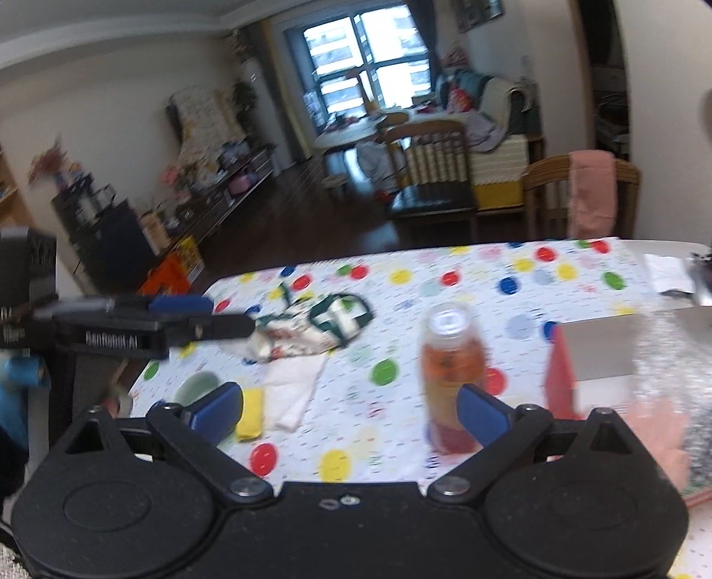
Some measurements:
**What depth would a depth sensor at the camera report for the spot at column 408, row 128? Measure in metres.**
1.72 m.

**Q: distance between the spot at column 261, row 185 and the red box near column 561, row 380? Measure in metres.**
4.68 m or so.

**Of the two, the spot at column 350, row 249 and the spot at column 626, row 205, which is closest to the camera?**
Should be the spot at column 626, row 205.

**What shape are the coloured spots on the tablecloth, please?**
Round.

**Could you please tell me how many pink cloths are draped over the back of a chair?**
Just one.

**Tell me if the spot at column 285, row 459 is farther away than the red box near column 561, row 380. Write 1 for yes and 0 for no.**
1

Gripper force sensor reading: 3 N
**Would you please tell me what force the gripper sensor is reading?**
The gripper force sensor is reading 3 N.

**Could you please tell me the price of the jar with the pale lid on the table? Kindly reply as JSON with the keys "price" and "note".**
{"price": null, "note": "The price can't be told from the photo."}

